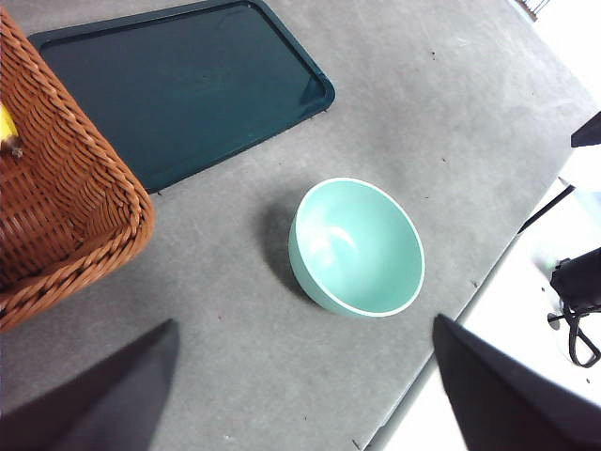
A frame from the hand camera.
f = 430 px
Tell me the horizontal and vertical moves to align the end effector with the banana.
1: left: 18.6 cm; down: 2.6 cm
2: left: 18.6 cm; up: 2.6 cm
3: right: 18.6 cm; up: 2.6 cm
4: right: 18.6 cm; down: 2.6 cm
2
left or right of the gripper, the brown wicker basket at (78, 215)?
1: right
2: left
2
20 cm forward along the gripper axis — would that still leave it short of the banana?
1: Yes
2: No
2
In the direction the fingers point, how far is the brown wicker basket ahead of the jaws?
1: 16.9 cm
2: 26.7 cm
1
